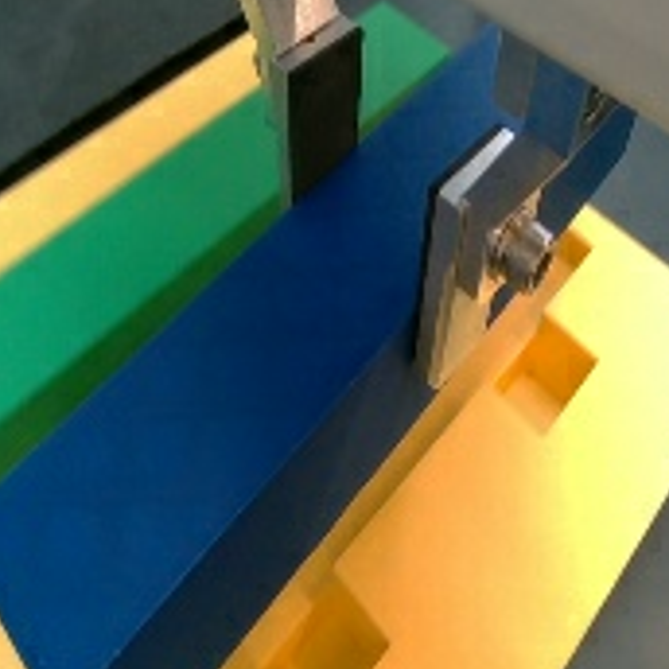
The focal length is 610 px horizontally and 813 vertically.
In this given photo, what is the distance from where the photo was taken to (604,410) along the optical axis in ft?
0.64

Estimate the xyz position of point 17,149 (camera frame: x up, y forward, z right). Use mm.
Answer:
(71, 320, -164)

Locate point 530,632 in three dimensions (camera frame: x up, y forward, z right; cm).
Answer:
(-6.0, 15.9, 5.3)

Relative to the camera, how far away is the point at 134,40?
0.35 meters

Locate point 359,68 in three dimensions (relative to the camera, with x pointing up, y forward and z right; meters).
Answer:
(0.045, 0.142, 0.006)

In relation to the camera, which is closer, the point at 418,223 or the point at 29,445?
the point at 418,223

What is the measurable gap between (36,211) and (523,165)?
19.5 cm

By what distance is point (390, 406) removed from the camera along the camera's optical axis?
5.34 inches

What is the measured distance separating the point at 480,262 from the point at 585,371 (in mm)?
120

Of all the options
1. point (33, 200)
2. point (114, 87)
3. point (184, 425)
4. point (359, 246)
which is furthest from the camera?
point (114, 87)

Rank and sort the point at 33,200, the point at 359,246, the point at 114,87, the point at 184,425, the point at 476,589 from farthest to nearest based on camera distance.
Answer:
the point at 114,87
the point at 33,200
the point at 476,589
the point at 359,246
the point at 184,425

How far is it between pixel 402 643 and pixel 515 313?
0.11 m

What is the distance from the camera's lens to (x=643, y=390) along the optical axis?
0.20 m

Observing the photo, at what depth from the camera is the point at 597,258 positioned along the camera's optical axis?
22.5 centimetres

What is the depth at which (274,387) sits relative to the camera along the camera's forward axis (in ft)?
0.39

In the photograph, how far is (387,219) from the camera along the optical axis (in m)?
0.14

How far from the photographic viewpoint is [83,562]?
0.10m

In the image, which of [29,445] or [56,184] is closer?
[29,445]

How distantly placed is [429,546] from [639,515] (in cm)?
6.3

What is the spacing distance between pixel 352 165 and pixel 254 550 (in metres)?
0.07

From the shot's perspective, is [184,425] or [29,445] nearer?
[184,425]

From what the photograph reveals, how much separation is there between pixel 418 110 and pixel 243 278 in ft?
0.20

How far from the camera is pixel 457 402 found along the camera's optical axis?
0.671 feet
